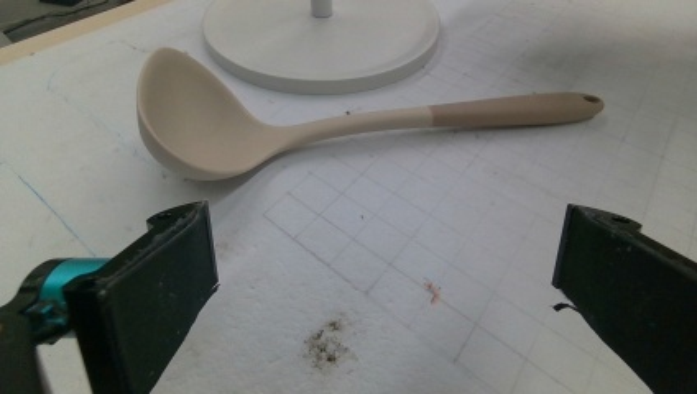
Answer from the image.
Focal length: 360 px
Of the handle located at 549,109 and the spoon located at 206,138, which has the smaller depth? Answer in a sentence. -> The closer one is the spoon.
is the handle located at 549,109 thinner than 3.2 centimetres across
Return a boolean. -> True
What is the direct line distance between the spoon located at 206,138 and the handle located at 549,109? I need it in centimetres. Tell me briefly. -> About 22.2 centimetres apart.
